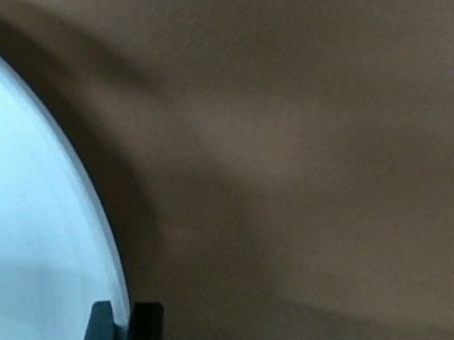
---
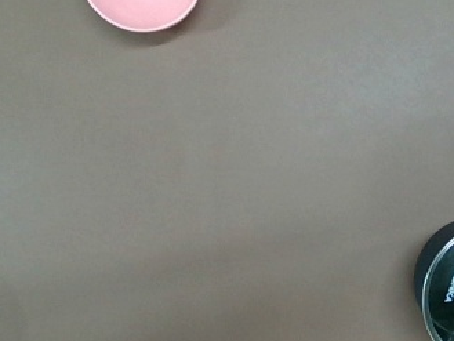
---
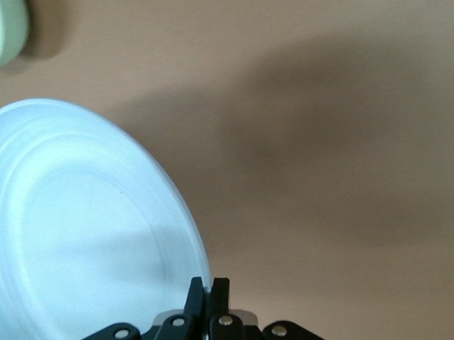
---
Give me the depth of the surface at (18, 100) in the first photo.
The photo places the surface at (18, 100) in the first photo at a depth of 16.3 centimeters.
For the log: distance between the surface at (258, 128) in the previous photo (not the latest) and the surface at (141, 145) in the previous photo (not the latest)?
The 3D distance between the surface at (258, 128) in the previous photo (not the latest) and the surface at (141, 145) in the previous photo (not the latest) comes to 14.4 centimeters.
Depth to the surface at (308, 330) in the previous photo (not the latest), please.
The surface at (308, 330) in the previous photo (not the latest) is at a depth of 64.7 centimeters.
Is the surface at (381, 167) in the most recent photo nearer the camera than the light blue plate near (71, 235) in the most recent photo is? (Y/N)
N
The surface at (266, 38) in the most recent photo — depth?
The distance between the lens and the surface at (266, 38) in the most recent photo is 29.6 centimeters.
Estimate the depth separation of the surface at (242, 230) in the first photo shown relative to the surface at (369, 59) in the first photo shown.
The depth of the surface at (242, 230) in the first photo shown minus the depth of the surface at (369, 59) in the first photo shown comes out to 2.3 centimeters.
